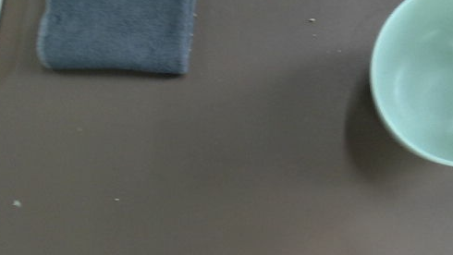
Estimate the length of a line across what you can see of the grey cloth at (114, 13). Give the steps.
Actual size: about 12.4 cm
Endpoints: (46, 11), (193, 17)
Size in the image = sqrt((193 - 46)^2 + (17 - 11)^2) = 147 px
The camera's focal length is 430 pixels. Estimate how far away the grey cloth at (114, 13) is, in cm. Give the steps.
Distance from the camera = focal length * actual size / size in the image = 430 * 12.4 / 147 = 36.3 cm
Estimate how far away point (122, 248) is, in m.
0.349
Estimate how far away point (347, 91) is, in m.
0.356
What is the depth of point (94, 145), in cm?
35.7
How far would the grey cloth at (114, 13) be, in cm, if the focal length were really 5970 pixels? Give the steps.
Distance from the camera = focal length * actual size / size in the image = 5970 * 12.4 / 147 = 503.6 cm
